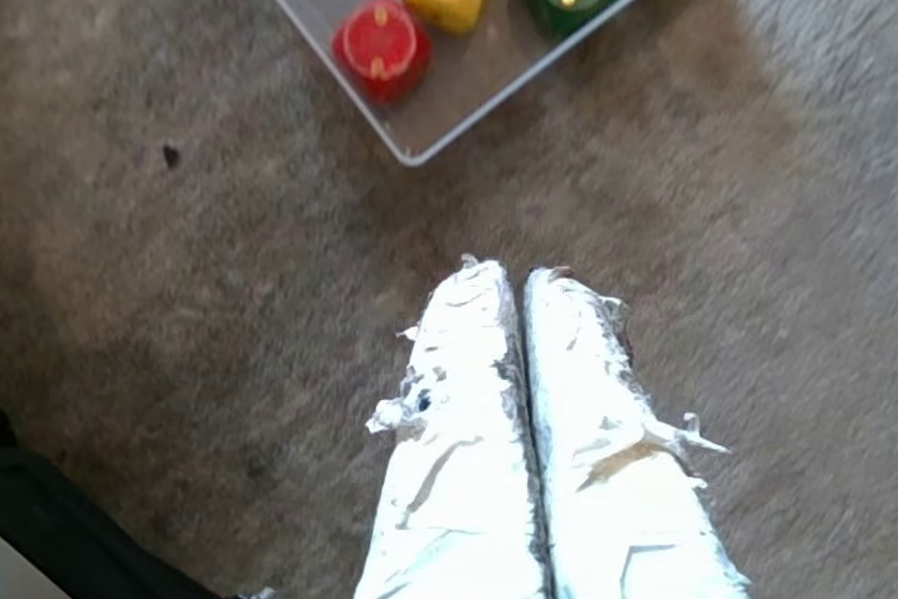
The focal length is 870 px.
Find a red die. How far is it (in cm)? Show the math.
Position in the image: (380, 49)
Endpoints: (353, 11), (414, 87)
Size in the image = √((414 − 353)² + (87 − 11)²) = 97 px
Real size ≈ 5.9 cm
Depth = focal length × real size ÷ size in the image = 870 × 5.9 ÷ 97 = 52.9 cm
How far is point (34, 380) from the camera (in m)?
0.62
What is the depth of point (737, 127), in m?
0.59
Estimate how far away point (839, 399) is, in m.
0.61
